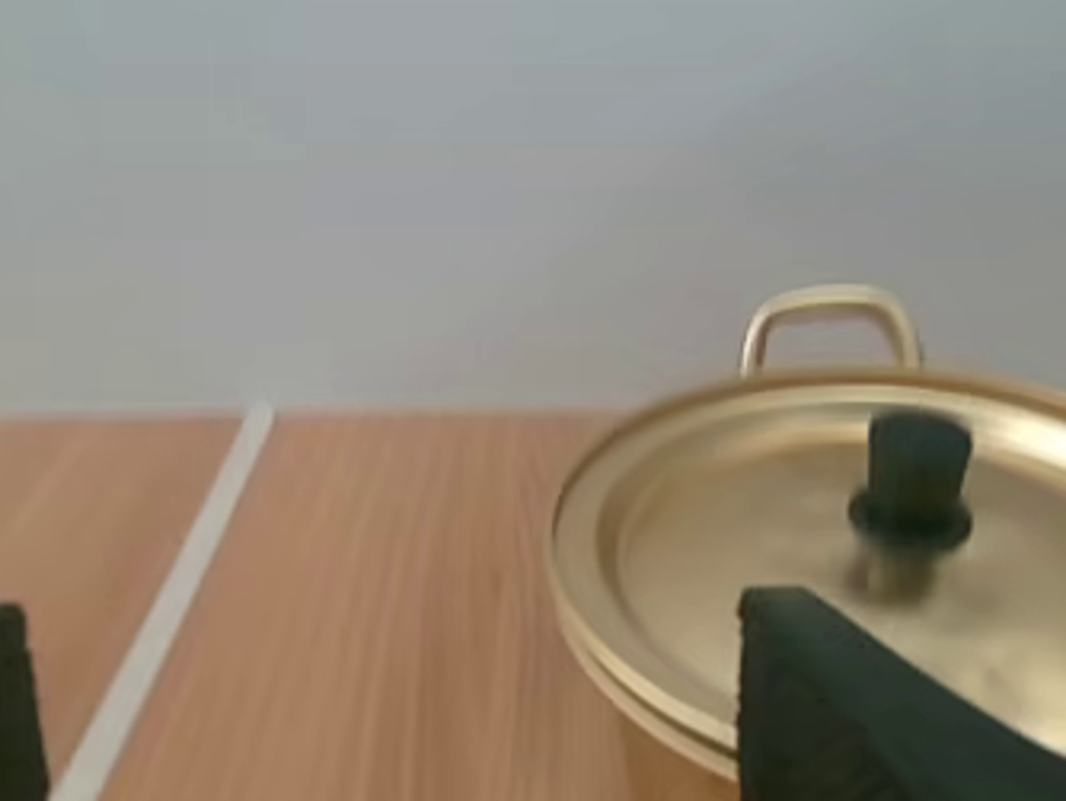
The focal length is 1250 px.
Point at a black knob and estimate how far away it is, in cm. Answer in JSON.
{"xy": [917, 454], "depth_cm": 27.0}
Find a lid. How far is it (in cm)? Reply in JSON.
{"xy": [1016, 534], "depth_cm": 28.4}
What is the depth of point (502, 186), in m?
0.465
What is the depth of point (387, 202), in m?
0.471
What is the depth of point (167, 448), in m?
0.492
